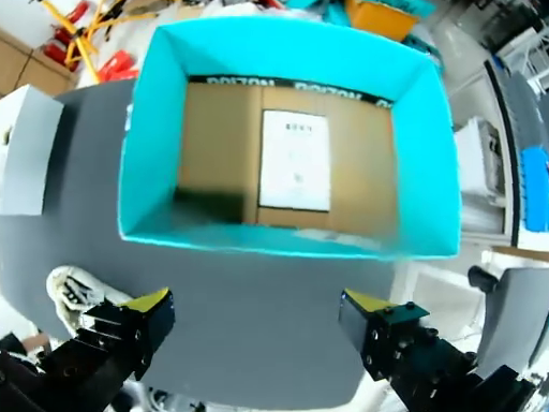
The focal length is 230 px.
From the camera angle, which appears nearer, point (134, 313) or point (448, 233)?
point (134, 313)

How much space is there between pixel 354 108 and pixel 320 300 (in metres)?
0.343

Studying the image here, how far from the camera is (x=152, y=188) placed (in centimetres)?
26.4

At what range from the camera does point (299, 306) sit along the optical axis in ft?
1.167

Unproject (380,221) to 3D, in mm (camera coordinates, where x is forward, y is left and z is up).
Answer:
(362, -182, -25)

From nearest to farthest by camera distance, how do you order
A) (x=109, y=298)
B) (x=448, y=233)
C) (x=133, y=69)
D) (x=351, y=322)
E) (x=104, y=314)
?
(x=104, y=314) < (x=351, y=322) < (x=448, y=233) < (x=109, y=298) < (x=133, y=69)

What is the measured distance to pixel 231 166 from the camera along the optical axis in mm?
356

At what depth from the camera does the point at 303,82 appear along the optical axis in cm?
34.1

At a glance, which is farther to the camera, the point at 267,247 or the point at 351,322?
the point at 267,247

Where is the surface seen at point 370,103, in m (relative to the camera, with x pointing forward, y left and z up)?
(0.367, -0.181, 0.191)

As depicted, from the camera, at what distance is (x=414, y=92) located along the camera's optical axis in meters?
0.291

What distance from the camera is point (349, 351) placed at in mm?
357

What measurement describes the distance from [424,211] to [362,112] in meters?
0.205

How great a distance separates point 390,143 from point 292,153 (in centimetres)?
18.9

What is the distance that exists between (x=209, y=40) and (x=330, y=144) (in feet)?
0.832

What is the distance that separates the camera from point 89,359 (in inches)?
1.58

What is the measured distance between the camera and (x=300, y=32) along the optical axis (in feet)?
0.777

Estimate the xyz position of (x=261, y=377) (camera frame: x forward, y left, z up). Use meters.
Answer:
(0.346, 0.020, -0.328)

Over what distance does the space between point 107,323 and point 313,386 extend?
0.460 metres

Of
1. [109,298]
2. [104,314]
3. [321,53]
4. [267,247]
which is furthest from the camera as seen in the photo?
[109,298]

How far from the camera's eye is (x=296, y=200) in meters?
0.360

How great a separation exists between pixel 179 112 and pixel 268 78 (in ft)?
0.522
